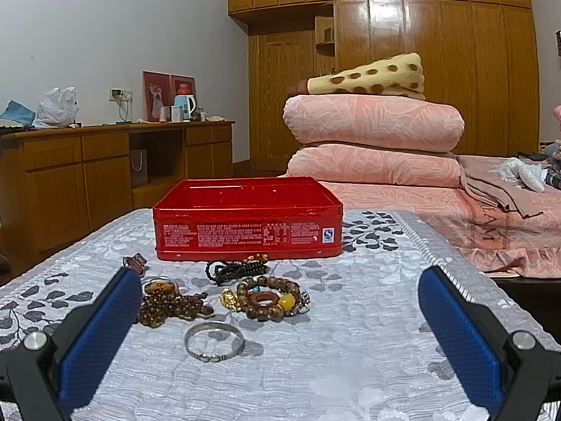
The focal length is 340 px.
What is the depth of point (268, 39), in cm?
417.9
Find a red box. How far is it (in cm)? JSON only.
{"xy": [284, 218], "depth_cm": 41.4}
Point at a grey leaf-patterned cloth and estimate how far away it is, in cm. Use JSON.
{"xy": [341, 419], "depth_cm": 16.2}
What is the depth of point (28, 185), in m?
1.297
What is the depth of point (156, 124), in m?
2.160
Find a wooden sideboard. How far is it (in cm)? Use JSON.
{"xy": [61, 183], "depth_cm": 149.5}
